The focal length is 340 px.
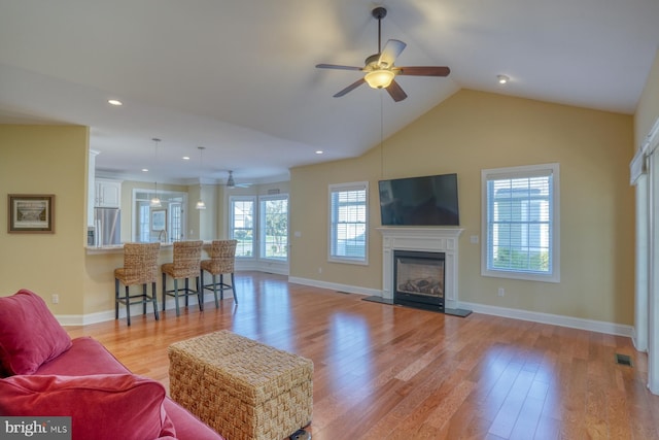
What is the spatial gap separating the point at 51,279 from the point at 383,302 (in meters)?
5.03

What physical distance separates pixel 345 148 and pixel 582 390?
16.0 ft

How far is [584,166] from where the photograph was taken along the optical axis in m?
4.52

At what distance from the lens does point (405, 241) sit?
6.08 meters

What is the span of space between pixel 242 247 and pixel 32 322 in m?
8.10

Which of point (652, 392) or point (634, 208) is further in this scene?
point (634, 208)

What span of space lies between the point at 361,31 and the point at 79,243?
15.0 ft

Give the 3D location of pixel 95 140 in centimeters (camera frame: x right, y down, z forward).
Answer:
(-383, -130, 549)

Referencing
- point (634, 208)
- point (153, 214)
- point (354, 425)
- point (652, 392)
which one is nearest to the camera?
point (354, 425)

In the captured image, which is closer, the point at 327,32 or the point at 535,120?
the point at 327,32

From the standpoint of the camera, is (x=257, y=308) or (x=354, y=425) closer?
(x=354, y=425)

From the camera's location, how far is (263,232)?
9.98m

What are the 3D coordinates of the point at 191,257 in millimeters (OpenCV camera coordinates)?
(-2182, 584, 5297)

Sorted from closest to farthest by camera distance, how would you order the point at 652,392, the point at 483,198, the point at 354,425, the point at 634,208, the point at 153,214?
the point at 354,425, the point at 652,392, the point at 634,208, the point at 483,198, the point at 153,214

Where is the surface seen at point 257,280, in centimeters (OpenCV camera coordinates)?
(-176, 149, 827)

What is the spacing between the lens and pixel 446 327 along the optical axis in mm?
4617

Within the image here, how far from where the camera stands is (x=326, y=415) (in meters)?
2.47

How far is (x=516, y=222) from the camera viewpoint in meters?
5.05

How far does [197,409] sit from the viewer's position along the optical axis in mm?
2275

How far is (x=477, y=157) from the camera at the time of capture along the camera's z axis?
5.41 m

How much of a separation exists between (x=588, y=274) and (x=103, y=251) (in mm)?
6699

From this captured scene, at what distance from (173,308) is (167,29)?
4.19 m

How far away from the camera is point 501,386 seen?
293 cm
